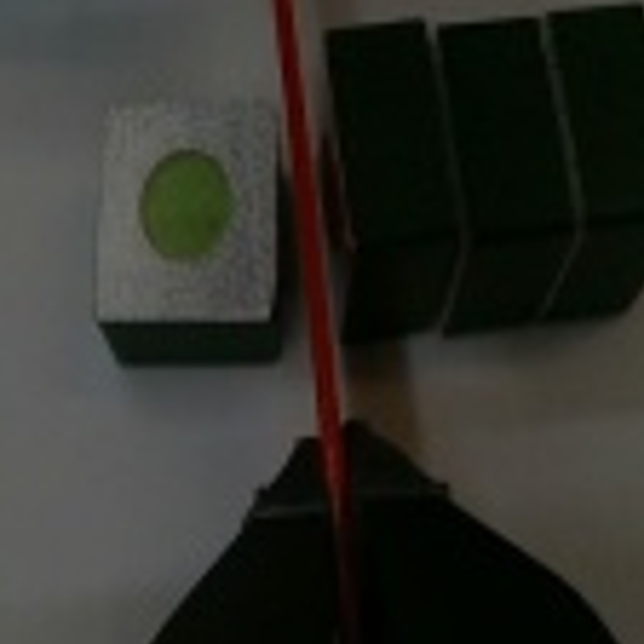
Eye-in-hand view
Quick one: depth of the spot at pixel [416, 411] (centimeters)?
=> approx. 18.5 cm
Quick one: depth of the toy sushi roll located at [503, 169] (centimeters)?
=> approx. 15.8 cm
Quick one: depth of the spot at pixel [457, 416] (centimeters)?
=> approx. 18.5 cm
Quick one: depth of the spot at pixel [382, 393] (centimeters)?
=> approx. 18.6 cm
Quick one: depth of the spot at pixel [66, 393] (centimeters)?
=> approx. 18.7 cm
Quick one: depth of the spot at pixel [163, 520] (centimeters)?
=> approx. 18.1 cm
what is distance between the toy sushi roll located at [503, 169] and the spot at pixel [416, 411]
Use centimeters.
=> approx. 4.5 cm
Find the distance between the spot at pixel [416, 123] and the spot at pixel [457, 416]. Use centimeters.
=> approx. 5.0 cm
